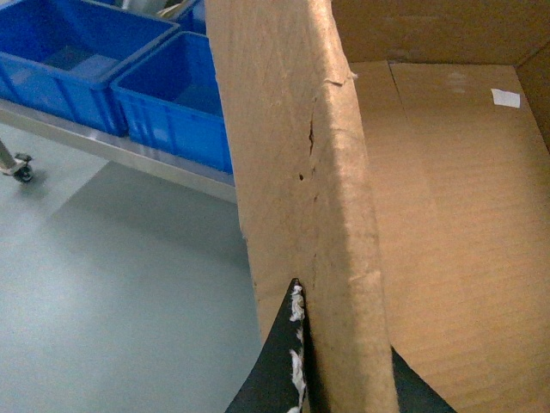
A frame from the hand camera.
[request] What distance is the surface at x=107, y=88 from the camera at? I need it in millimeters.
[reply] ~777 mm.
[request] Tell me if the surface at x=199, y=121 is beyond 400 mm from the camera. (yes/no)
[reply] Yes.
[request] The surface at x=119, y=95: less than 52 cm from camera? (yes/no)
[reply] No.
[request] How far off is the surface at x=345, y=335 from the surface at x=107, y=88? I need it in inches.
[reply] ~34.6 in.
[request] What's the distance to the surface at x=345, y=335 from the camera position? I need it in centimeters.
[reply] ~6.2 cm.
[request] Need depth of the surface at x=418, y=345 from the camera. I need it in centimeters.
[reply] ~24.1 cm.
